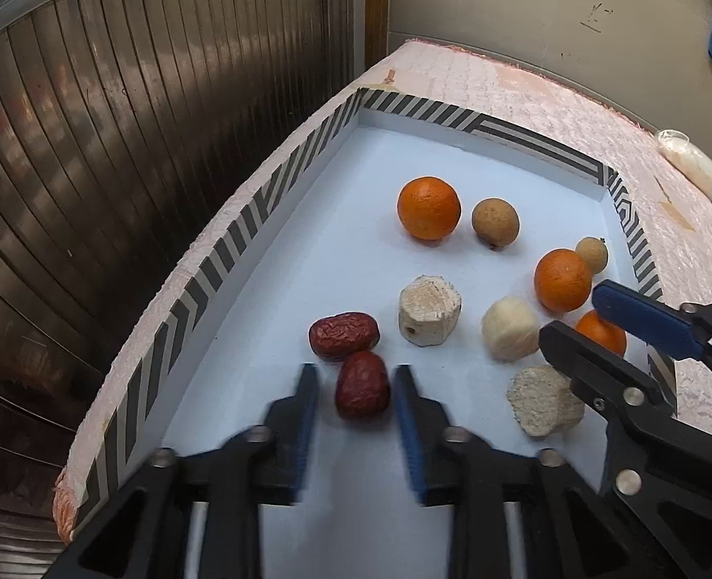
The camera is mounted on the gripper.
Is it the point at (152, 107) or the point at (260, 467) that's farther from the camera?
Answer: the point at (152, 107)
Is it the point at (606, 225) or the point at (243, 284) that's farther from the camera?
Answer: the point at (606, 225)
Is it the point at (337, 143) or the point at (295, 283) that's farther from the camera?
Answer: the point at (337, 143)
Estimate the distance from the camera to the point at (170, 333). [cm] Roughly is fine.
Answer: 11 centimetres
How far does the point at (295, 283) sit from the point at (170, 333)? [cm] Roughly is fine.
Answer: 7 centimetres
Distance of the point at (606, 225) relative to the point at (243, 284)? [cm] Roughly is fine.
Answer: 26 centimetres
Roughly how far is the point at (337, 143) from the point at (152, 107) in the actual scene? [cm] Roughly is fine.
Answer: 20 centimetres
